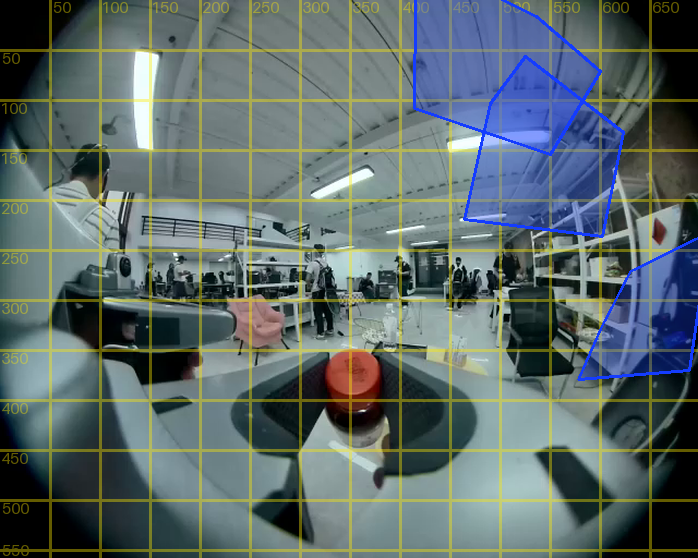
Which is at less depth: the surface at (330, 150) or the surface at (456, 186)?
That would be the surface at (330, 150).

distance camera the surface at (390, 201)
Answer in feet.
12.0 feet, roughly.

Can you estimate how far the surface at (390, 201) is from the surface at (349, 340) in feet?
About 10.3 feet, straight-line.

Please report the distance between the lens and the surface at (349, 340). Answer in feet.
Its depth is about 9.0 feet.

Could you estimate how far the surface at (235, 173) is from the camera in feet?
Estimated at 7.4 feet.

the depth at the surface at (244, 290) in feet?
It's 8.2 feet away.

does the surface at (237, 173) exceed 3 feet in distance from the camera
yes

